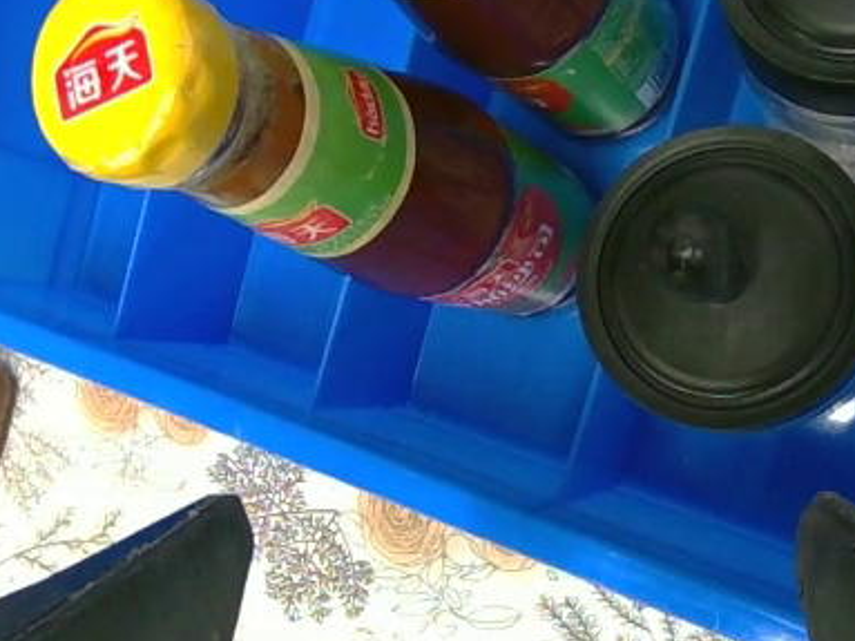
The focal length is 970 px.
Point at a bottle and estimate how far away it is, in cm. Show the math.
Pixel: (333, 150)
Endpoints: (275, 240), (345, 59)
Size in the image = √((345 − 275)² + (240 − 59)²) = 194 px
Real size ≈ 3.7 cm
Distance from the camera = focal length × real size / size in the image = 970 × 3.7 / 194 = 18.5 cm
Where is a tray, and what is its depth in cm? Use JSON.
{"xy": [452, 407], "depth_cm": 33.5}
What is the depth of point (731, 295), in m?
0.18
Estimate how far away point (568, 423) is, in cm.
32.0
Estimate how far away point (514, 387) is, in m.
0.33
